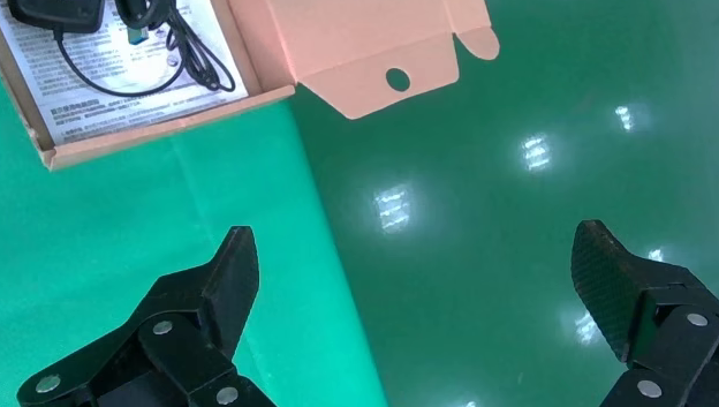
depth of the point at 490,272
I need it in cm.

Approximately 56.1cm.

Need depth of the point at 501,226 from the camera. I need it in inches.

It's about 22.2in away.

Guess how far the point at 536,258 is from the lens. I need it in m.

Roughly 0.591m from the viewpoint.

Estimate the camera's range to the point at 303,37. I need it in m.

I'd say 0.402m.

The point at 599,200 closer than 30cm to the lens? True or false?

False

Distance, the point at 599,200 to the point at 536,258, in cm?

Roughly 12.1cm in a straight line.

